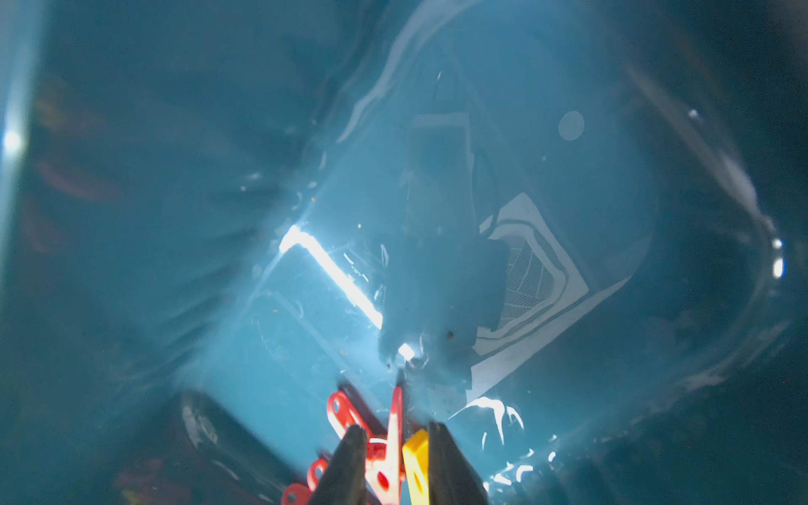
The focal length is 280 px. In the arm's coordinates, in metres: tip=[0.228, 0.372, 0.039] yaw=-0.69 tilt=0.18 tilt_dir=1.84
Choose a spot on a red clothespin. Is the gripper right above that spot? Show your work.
Red clothespin: pixel (386, 455)
Where the gripper would land: (407, 380)
Error right in the picture ≈ -0.006 m
Error up in the picture ≈ -0.022 m
Picture right, in the arm's axes = (cos(yaw), sin(yaw)) = (cos(-0.69), sin(-0.69)) = (0.771, -0.637)
Picture up, in the arm's axes = (-sin(yaw), cos(yaw)) = (0.637, 0.771)
Move = error right × picture right + error up × picture up = -0.006 × (0.771, -0.637) + (-0.022) × (0.637, 0.771) = (-0.019, -0.013) m
Target = tip + move = (0.228, 0.372) + (-0.019, -0.013) = (0.209, 0.359) m
Distance to move = √((-0.019)² + (-0.013)²) = 0.023 m
Lined up (within 0.02 m)? 0.023 ≥ 0.02, so no
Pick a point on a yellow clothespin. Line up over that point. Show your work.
Yellow clothespin: pixel (415, 455)
Where the gripper would land: (407, 380)
Error right in the picture ≈ 0.005 m
Error up in the picture ≈ -0.018 m
Picture right, in the arm's axes = (cos(yaw), sin(yaw)) = (cos(-0.69), sin(-0.69)) = (0.771, -0.637)
Picture up, in the arm's axes = (-sin(yaw), cos(yaw)) = (0.637, 0.771)
Move = error right × picture right + error up × picture up = 0.005 × (0.771, -0.637) + (-0.018) × (0.637, 0.771) = (-0.008, -0.017) m
Target = tip + move = (0.228, 0.372) + (-0.008, -0.017) = (0.220, 0.355) m
Distance to move = √((-0.008)² + (-0.017)²) = 0.019 m
Lined up before moving (within 0.02 m)? 0.019 < 0.02, so yes
